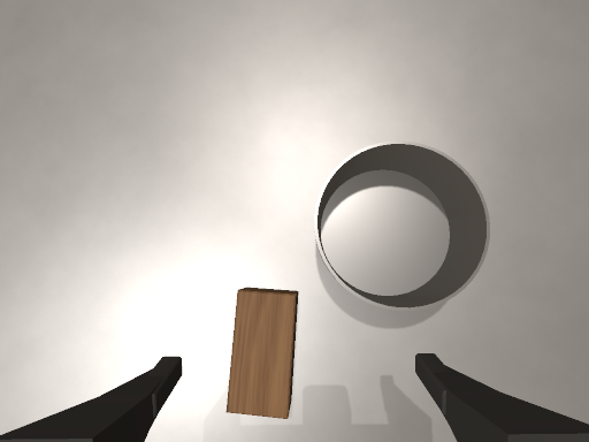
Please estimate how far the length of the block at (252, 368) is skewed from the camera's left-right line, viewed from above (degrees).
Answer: 86 degrees
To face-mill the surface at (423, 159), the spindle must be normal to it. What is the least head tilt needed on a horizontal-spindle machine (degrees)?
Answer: 2 degrees
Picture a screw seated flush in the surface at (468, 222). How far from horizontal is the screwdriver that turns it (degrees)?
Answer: 2 degrees
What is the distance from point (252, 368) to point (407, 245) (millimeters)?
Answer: 145 mm
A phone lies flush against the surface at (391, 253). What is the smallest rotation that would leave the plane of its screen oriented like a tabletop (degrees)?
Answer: 0 degrees
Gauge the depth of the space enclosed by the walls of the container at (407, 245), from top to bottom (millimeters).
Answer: 46 mm
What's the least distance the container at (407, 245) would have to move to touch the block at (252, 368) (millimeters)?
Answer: 28 mm
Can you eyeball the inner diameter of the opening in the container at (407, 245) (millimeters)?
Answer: 106 mm
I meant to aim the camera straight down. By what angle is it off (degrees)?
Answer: 10 degrees
